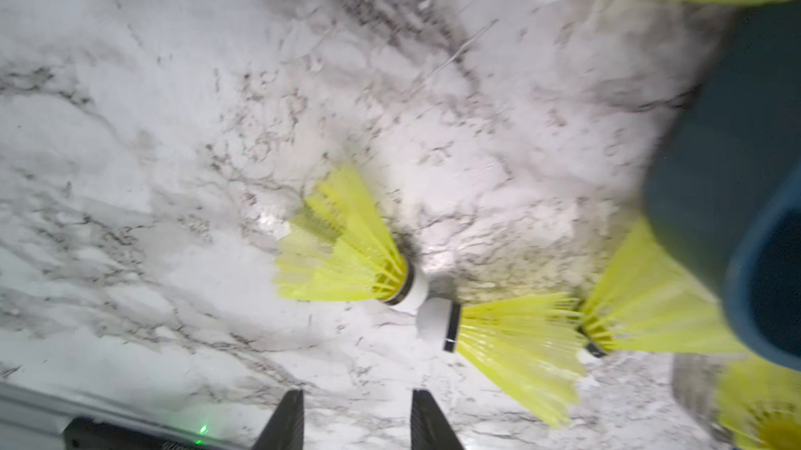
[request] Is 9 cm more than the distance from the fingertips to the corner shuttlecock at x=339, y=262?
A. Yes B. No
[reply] A
